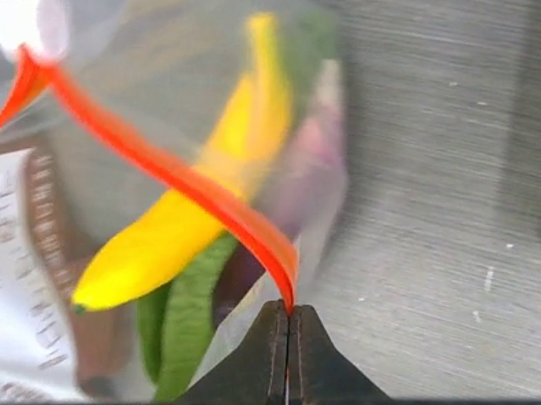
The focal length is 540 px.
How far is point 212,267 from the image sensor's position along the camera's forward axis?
284 millimetres

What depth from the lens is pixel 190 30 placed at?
388mm

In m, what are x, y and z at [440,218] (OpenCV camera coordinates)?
(0.111, 0.011, 0.347)

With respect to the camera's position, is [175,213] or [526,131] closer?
[175,213]

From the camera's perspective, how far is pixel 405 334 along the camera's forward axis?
363mm

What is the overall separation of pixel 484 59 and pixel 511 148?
5.7cm

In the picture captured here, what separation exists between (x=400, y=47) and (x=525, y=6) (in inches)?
2.94

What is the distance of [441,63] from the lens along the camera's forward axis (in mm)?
337

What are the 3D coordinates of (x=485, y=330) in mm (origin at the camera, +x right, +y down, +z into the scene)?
(143, 85, 345)

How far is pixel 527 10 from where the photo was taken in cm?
31.8

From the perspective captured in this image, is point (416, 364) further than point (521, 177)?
Yes

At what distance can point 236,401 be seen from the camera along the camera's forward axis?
0.079 metres

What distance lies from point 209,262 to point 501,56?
21.3cm

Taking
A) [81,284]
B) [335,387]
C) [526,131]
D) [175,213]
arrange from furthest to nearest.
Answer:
[526,131] > [175,213] > [81,284] > [335,387]

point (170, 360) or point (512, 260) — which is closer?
point (170, 360)

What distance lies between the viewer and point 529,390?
1.117ft

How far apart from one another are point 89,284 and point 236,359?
0.177 m

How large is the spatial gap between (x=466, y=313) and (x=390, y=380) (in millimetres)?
73

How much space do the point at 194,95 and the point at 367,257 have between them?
0.166 metres

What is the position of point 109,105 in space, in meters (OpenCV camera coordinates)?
(-0.118, -0.071, 0.411)

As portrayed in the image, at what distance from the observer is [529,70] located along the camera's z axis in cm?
32.2

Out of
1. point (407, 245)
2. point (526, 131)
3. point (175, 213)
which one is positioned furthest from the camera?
point (407, 245)

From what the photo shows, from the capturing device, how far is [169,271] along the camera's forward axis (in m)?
0.276
